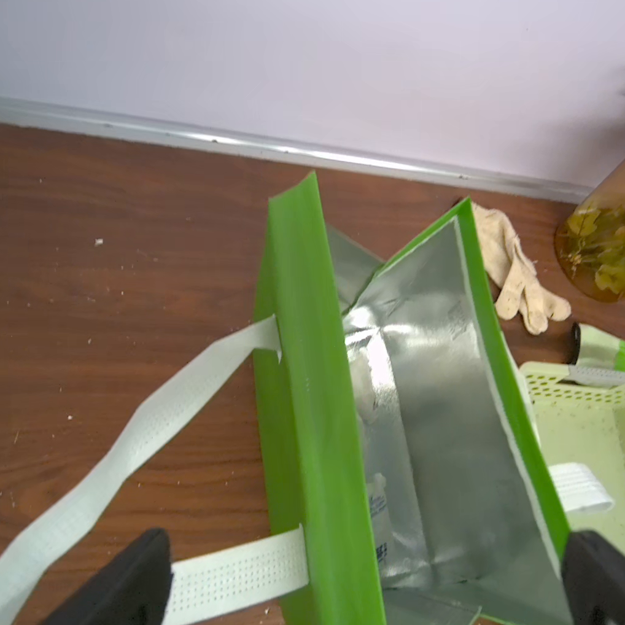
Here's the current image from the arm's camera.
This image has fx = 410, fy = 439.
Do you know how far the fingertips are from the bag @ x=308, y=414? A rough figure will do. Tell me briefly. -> Something like 9 centimeters.
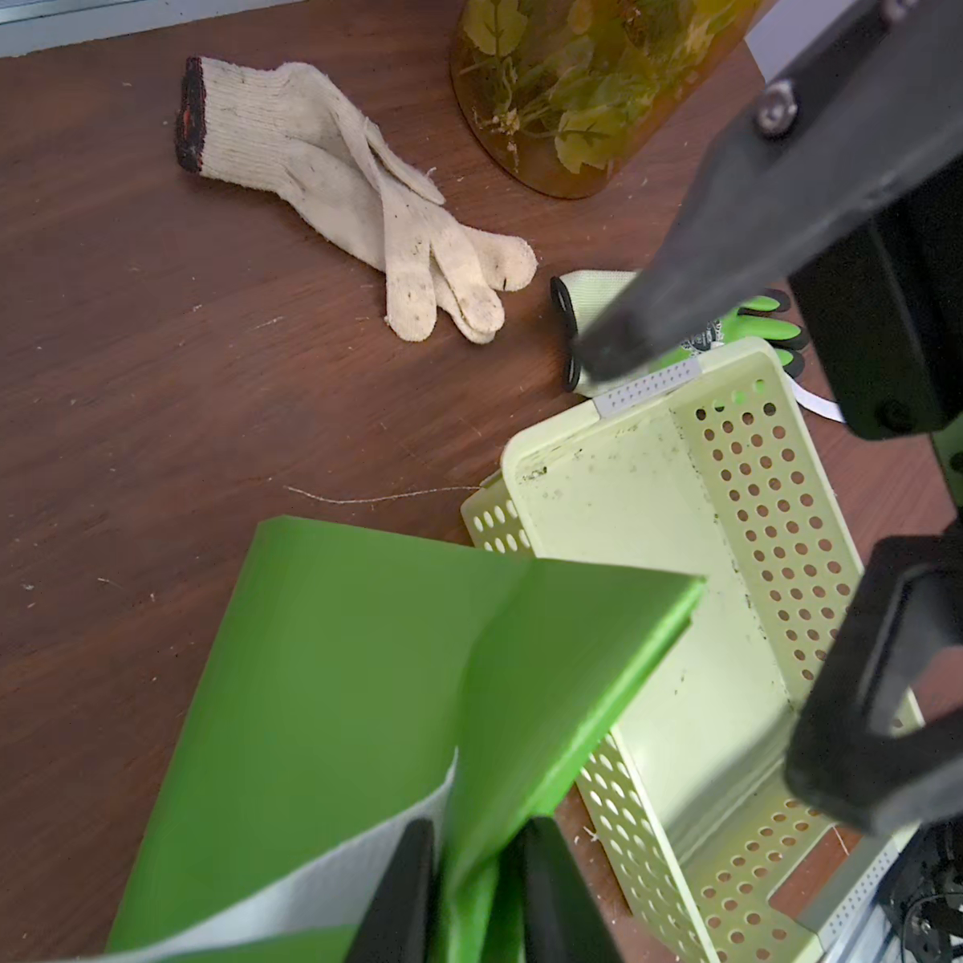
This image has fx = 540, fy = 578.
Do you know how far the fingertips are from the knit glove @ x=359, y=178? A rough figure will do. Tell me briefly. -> Something like 33 centimeters.
